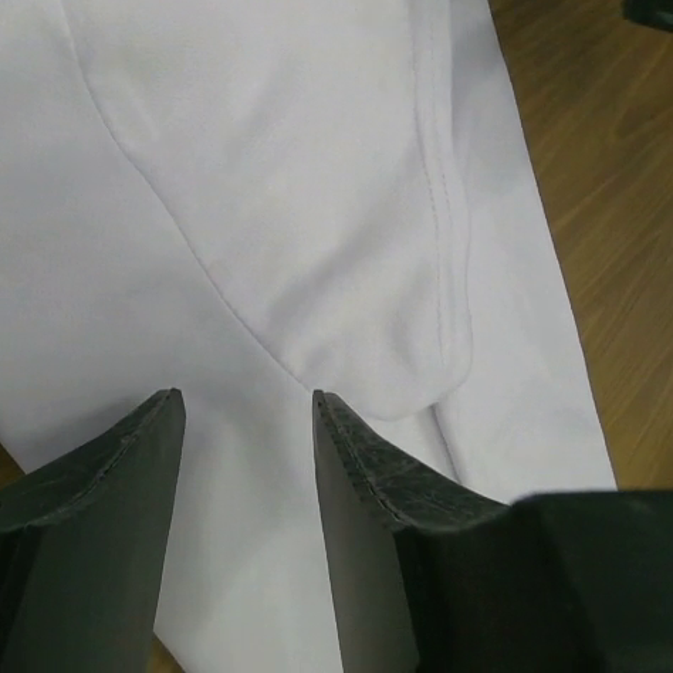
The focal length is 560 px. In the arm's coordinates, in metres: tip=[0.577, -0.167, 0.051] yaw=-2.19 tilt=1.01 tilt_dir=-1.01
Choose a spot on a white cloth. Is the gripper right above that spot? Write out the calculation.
White cloth: pixel (108, 198)
Going straight down, the gripper lands at: (207, 394)
Offset right in the picture ~ -0.031 m
Offset up in the picture ~ 0.055 m
Picture right, in the arm's axes = (cos(yaw), sin(yaw)) = (cos(-2.19), sin(-2.19)) = (-0.580, -0.814)
Picture up, in the arm's axes = (-sin(yaw), cos(yaw)) = (0.814, -0.580)
Move = offset right * picture right + offset up * picture up = -0.031 * (-0.580, -0.814) + 0.055 * (0.814, -0.580) = (0.063, -0.007) m
Target = tip + move = (0.577, -0.167) + (0.063, -0.007) = (0.640, -0.174) m
Distance to move = sqrt(0.063**2 + (-0.007)**2) = 0.063 m
Lined up (within 0.02 m)? 0.063 >= 0.02, so no
